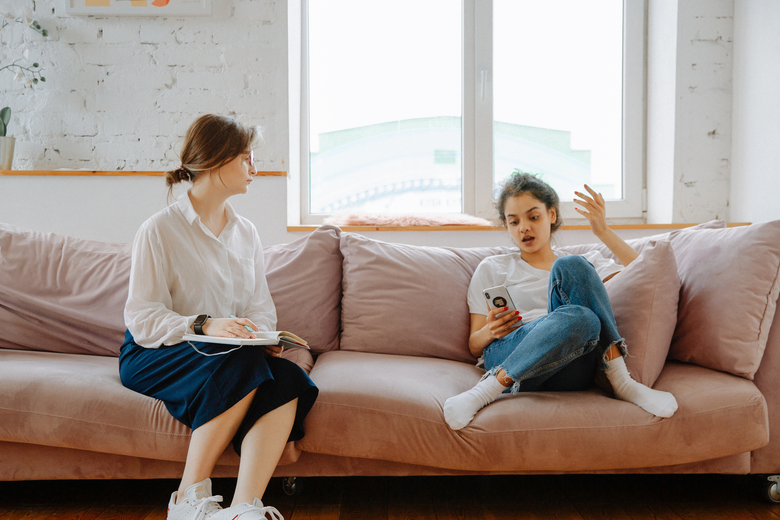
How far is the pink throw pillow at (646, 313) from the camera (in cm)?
162.9
